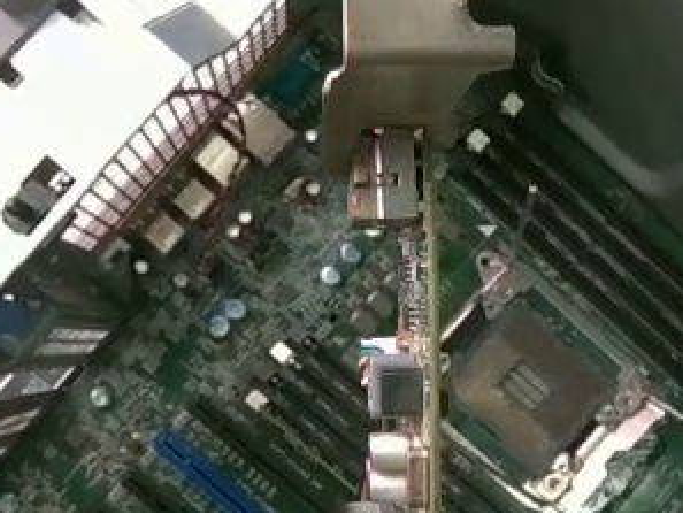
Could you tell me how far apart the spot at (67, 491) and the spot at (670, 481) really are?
~10.0 in

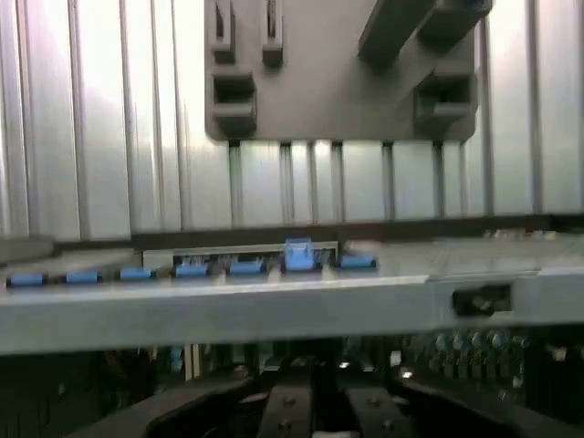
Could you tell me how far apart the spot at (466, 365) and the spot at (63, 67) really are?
~15.1 in

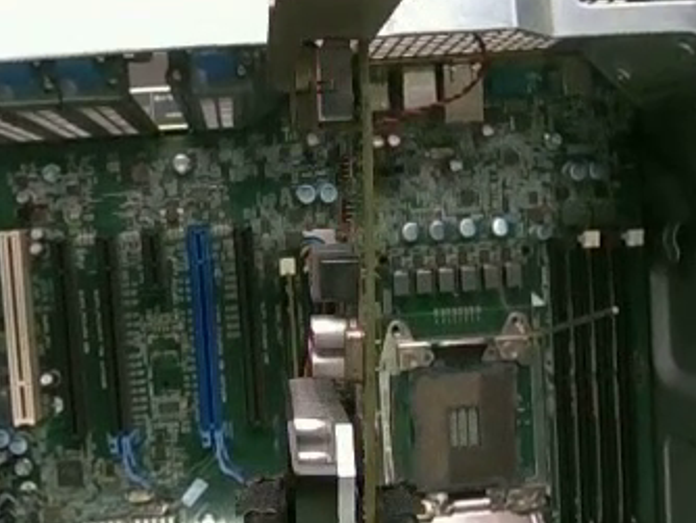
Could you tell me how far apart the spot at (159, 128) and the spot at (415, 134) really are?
~4.6 in

